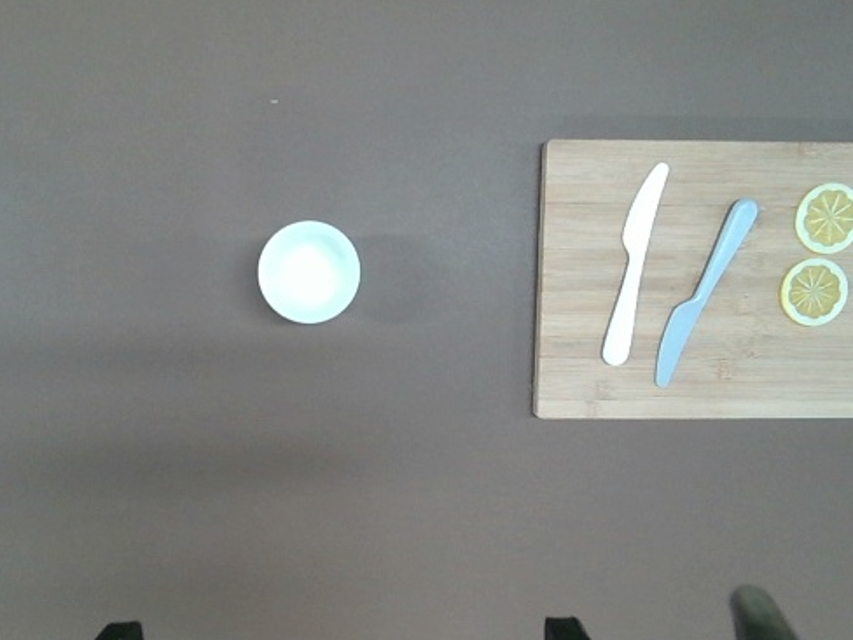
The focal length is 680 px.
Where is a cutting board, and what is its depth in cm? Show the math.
Pixel: (752, 362)
Edge pixels: (729, 417), (733, 142)
Span in pixels = √((733 - 729)² + (417 - 142)²) = 275 px
Actual span ≈ 23.5 cm
Distance = focal length × actual span / span in pixels = 680 × 23.5 / 275 = 58.1 cm
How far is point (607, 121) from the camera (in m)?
0.569
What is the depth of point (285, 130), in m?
0.568
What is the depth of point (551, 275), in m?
0.576
